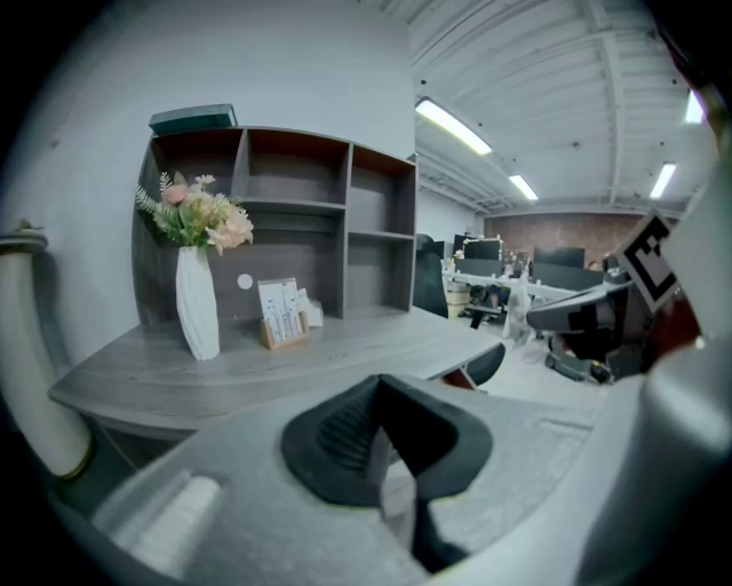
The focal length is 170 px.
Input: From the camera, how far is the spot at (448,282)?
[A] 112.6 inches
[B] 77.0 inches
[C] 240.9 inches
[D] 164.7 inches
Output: A
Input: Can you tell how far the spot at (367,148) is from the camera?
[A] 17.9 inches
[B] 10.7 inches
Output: A
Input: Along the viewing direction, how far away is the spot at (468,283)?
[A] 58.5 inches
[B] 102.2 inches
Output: B
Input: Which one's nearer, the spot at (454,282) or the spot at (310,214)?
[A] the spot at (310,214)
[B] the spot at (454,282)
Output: A
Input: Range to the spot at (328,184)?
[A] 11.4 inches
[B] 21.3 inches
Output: B
